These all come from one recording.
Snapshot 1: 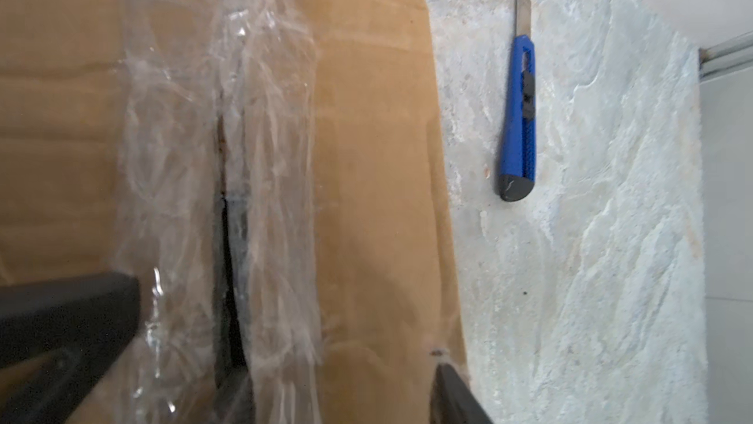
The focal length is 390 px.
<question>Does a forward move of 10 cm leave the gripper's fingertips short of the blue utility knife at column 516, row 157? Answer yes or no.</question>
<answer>Yes.</answer>
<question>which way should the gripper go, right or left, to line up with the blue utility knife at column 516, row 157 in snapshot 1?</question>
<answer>Right.</answer>
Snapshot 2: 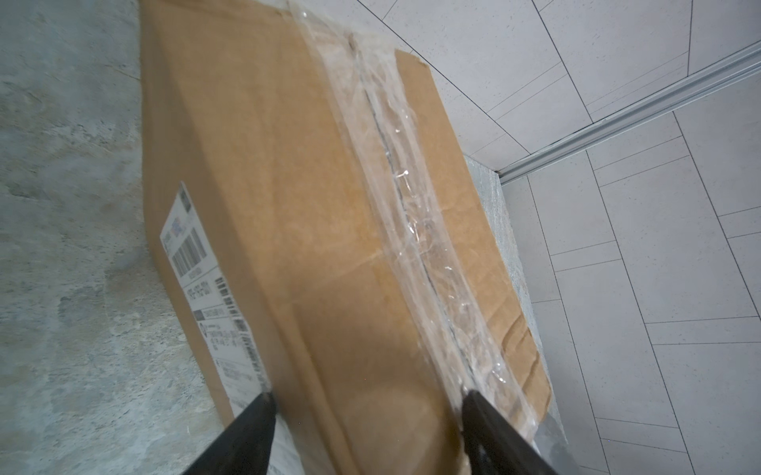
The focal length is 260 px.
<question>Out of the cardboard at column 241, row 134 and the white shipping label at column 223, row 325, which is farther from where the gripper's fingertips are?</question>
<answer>The cardboard.</answer>
